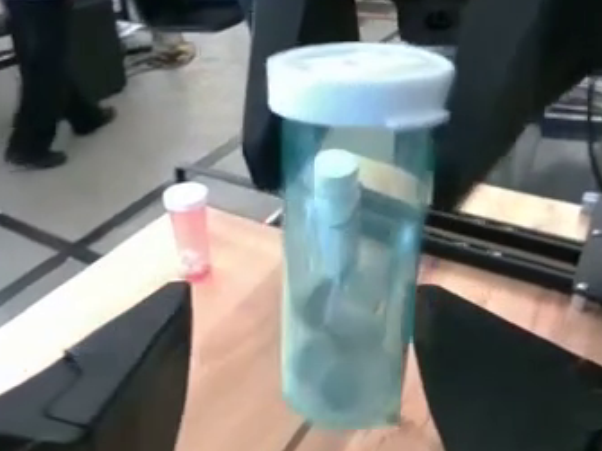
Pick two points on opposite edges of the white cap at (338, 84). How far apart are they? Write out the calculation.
Real size ≈ 2.8 cm
Opposite edges: (267, 81), (449, 89)
Apparent size = √((449 − 267)² + (89 − 81)²) = 182 px
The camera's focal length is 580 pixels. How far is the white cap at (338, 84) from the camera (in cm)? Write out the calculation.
Depth = focal length × real size ÷ apparent size = 580 × 2.8 ÷ 182 = 8.9 cm
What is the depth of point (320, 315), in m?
0.10
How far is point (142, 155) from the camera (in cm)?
277.0
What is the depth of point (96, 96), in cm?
332.0
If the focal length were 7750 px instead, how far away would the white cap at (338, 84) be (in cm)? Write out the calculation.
Depth = focal length × real size ÷ apparent size = 7750 × 2.8 ÷ 182 = 119.2 cm
